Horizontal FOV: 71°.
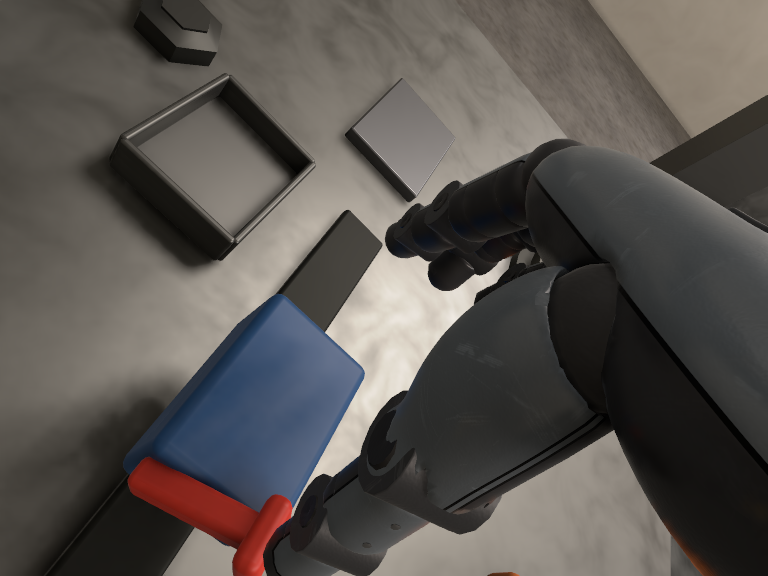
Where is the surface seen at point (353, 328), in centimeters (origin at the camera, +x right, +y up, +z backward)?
(-2.1, -2.8, -37.6)

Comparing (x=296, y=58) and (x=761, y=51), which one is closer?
(x=296, y=58)

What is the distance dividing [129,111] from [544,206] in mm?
306

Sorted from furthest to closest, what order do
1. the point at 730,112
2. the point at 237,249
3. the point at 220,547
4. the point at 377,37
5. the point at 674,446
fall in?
the point at 730,112, the point at 377,37, the point at 237,249, the point at 220,547, the point at 674,446

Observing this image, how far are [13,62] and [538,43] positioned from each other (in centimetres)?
353.1

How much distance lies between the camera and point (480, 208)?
0.152 m

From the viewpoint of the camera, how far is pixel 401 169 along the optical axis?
1.529 ft

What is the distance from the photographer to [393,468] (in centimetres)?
10.4

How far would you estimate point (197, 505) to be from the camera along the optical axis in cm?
18.6

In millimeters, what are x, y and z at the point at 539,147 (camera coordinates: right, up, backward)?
(39, 35, -135)

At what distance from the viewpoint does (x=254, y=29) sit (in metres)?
0.437

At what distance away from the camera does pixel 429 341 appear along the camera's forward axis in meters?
0.420

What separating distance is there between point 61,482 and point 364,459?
188mm

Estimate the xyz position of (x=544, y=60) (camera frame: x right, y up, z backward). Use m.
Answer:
(0.972, 1.378, -3.281)

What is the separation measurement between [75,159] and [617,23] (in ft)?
17.175

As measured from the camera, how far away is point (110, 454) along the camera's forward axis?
9.93 inches

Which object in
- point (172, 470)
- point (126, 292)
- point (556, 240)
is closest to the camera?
point (556, 240)

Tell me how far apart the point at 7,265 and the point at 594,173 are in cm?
26.7

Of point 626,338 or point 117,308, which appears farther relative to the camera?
point 117,308

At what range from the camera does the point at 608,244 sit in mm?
87

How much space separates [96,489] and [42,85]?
222 mm

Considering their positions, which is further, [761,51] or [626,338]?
[761,51]

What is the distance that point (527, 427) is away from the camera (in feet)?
0.286
